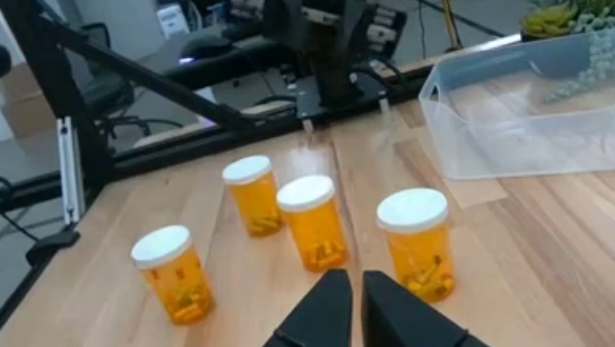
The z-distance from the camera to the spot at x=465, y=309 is 326 mm.
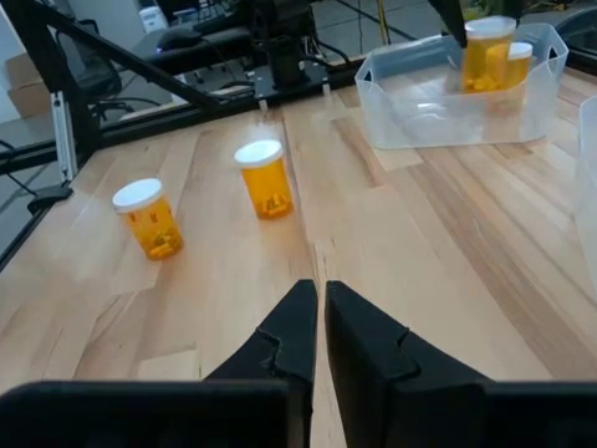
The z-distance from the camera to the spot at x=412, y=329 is 261 mm.
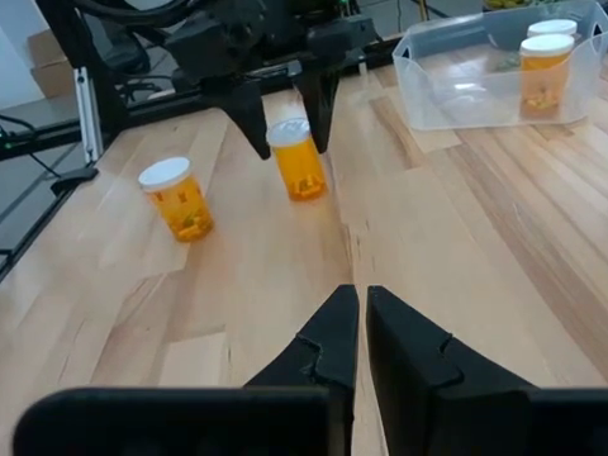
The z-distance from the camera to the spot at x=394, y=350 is 75 mm.
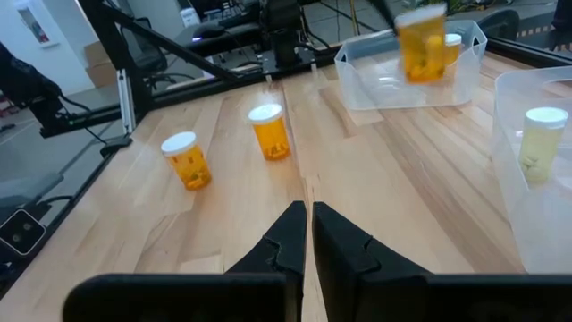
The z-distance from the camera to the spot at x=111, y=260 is 312 mm.
